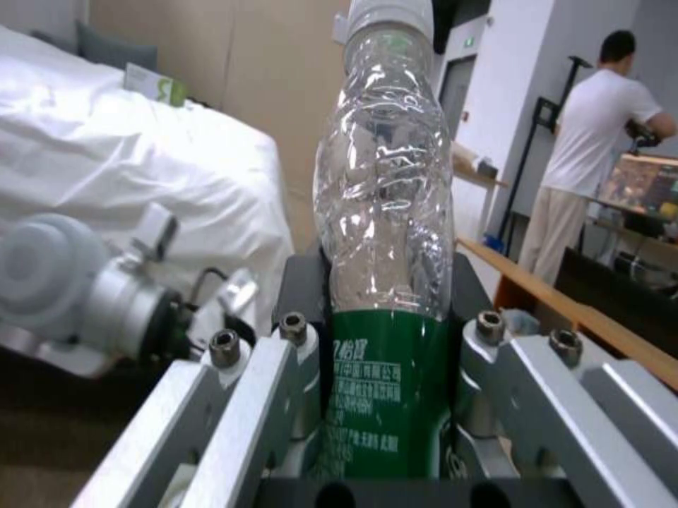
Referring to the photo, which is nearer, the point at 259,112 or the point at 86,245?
the point at 86,245

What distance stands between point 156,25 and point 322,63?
5.635 feet

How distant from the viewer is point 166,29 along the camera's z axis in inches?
137.06

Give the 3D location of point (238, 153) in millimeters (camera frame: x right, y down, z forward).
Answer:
(-287, -208, 970)

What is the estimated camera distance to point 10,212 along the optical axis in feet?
1.86

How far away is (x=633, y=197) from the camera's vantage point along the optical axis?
2552mm

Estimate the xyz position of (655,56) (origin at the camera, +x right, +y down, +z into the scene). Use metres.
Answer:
(3.393, -1.571, 3.716)

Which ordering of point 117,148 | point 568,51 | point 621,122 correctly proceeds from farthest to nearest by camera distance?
1. point 568,51
2. point 621,122
3. point 117,148

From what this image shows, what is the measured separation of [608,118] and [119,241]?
8.486 feet

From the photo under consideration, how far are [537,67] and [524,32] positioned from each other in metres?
0.47

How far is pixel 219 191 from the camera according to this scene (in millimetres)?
681

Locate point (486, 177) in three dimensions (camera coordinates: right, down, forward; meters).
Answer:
(1.198, -0.458, 2.826)

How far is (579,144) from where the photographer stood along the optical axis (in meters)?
2.20

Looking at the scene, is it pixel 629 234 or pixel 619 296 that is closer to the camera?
pixel 619 296

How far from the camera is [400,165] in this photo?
10.5cm

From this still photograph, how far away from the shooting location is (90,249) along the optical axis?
392 mm

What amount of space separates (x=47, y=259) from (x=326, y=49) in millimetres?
3946

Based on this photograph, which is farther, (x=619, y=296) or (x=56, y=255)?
(x=619, y=296)

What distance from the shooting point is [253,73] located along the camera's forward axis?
376.4cm

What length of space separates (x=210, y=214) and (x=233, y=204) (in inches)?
1.80

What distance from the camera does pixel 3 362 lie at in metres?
0.76

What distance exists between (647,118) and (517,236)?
2.02 meters

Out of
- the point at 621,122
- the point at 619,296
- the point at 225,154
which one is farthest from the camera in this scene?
the point at 621,122
